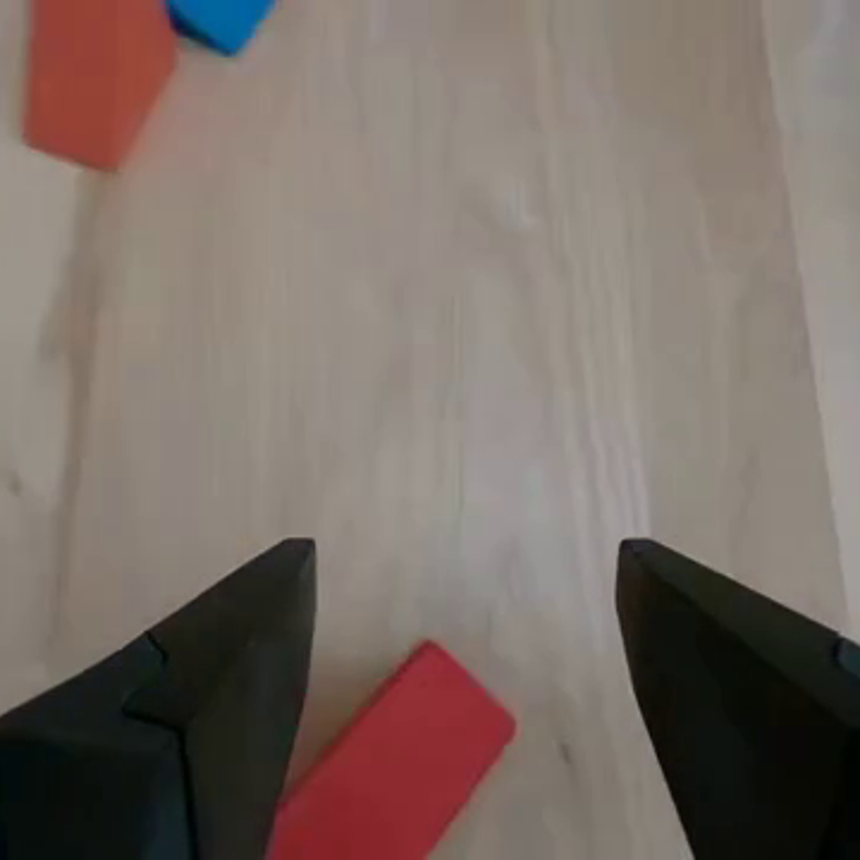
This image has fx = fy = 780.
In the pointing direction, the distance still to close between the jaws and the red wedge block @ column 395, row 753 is 3.1 centimeters.
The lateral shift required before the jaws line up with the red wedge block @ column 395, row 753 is 1.0 centimeters to the left.
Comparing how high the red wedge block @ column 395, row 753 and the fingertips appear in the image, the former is lower.
